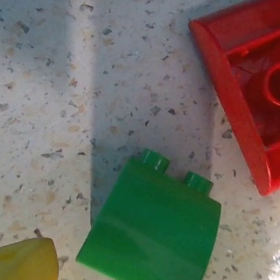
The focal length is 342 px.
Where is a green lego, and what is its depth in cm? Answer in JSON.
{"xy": [149, 233], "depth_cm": 8.8}
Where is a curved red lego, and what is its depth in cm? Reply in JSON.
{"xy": [274, 90], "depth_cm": 10.2}
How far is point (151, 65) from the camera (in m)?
0.118
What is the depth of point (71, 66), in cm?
11.5
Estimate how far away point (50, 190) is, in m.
0.112
